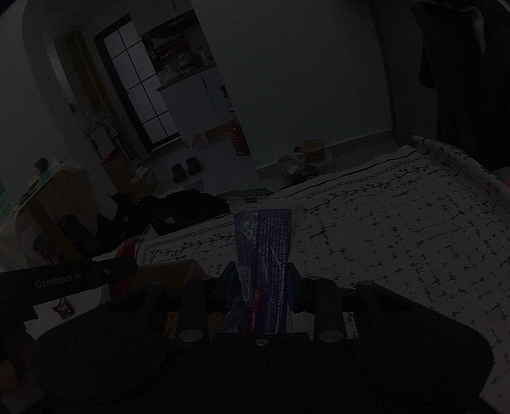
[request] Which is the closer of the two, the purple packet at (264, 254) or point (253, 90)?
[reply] the purple packet at (264, 254)
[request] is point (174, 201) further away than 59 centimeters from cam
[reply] yes
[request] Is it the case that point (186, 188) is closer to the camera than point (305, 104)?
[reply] no
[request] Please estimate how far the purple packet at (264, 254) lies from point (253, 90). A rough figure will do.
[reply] 124 centimeters
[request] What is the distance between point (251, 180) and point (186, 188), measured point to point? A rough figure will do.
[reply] 54 centimeters
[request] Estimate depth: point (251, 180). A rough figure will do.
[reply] 150 centimeters
